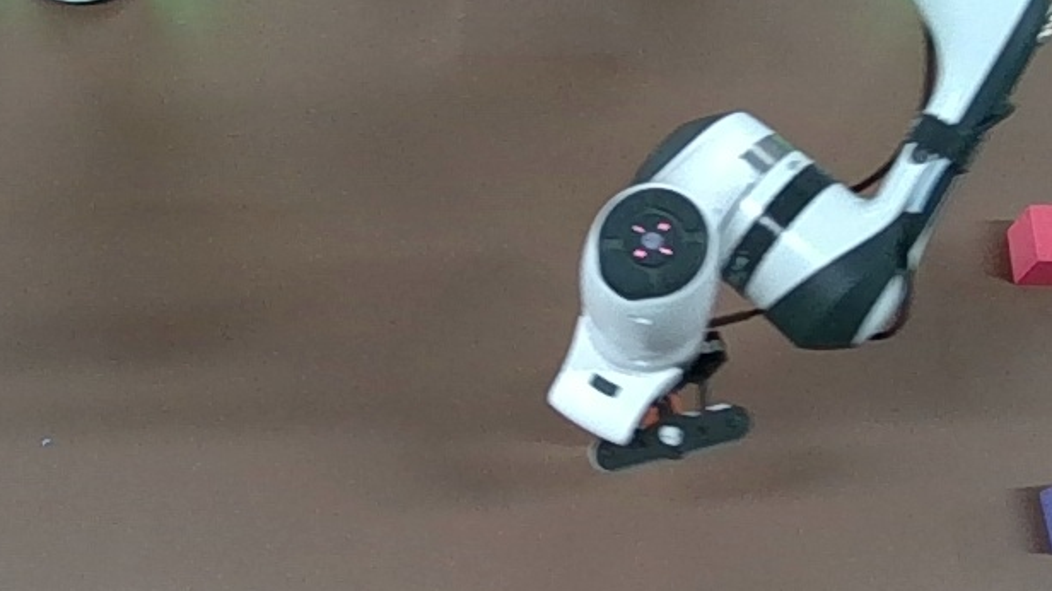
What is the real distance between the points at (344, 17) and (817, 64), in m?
0.54
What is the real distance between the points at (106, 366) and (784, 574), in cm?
70.1
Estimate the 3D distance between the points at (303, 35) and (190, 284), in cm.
32.3
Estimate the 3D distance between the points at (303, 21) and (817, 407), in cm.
71.4
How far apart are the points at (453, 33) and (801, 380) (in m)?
0.54
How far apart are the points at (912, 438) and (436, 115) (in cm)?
60.3
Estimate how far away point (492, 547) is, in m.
1.07
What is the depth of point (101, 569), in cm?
106.6
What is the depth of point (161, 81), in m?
1.26
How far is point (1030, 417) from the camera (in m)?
1.10
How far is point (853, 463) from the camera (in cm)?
109.0
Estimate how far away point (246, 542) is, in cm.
107.6
